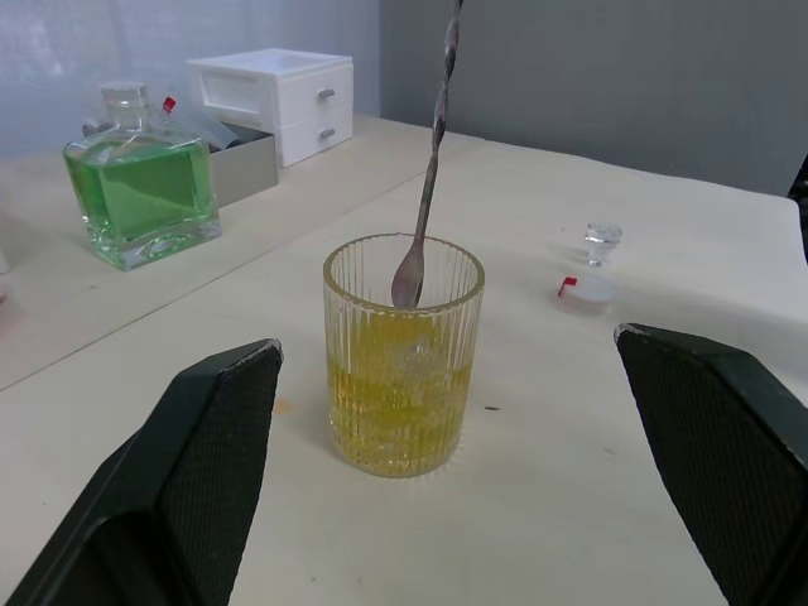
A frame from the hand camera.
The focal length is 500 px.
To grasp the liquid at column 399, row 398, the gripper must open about 6.3 centimetres.
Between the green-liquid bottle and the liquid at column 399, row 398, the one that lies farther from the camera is the green-liquid bottle.
